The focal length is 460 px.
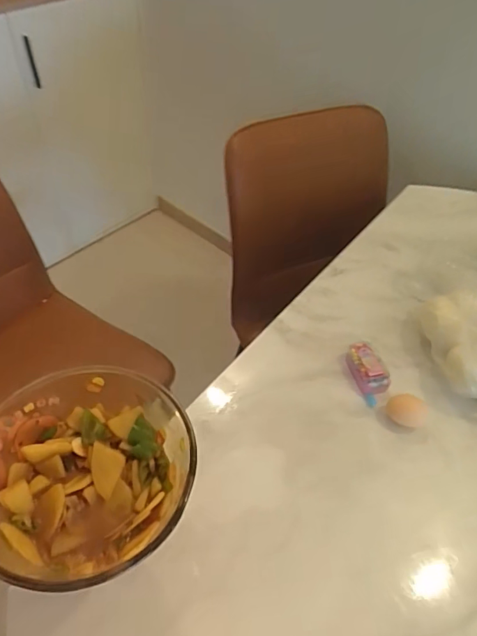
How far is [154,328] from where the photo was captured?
225.6 centimetres

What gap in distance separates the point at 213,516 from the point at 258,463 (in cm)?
8.5

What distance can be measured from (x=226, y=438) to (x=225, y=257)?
1.630 meters

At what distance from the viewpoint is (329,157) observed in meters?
1.142

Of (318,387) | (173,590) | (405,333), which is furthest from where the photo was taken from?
(405,333)

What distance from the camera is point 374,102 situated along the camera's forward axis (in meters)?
1.149

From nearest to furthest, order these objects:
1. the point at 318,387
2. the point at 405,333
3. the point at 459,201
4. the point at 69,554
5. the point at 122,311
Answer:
1. the point at 69,554
2. the point at 318,387
3. the point at 405,333
4. the point at 459,201
5. the point at 122,311

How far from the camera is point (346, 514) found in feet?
1.819

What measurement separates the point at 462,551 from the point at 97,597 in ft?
1.345

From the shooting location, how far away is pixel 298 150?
112.1 centimetres

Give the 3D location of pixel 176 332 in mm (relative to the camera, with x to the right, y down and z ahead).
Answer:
(-300, 70, 2252)

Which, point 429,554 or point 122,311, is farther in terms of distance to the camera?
point 122,311

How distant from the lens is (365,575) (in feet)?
1.678

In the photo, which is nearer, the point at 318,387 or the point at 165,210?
the point at 318,387

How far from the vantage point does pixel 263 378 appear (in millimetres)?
669

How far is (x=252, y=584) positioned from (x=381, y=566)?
0.145m

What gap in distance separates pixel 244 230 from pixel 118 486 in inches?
33.15

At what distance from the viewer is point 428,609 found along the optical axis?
49.2 cm

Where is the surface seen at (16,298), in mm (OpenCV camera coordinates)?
(-532, -48, 1110)

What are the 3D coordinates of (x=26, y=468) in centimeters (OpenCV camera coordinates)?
(-19.3, 13.8, 42.3)

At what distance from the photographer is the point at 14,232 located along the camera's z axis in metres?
1.133

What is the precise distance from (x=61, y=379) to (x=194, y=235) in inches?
74.89

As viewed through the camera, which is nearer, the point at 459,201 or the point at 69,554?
the point at 69,554
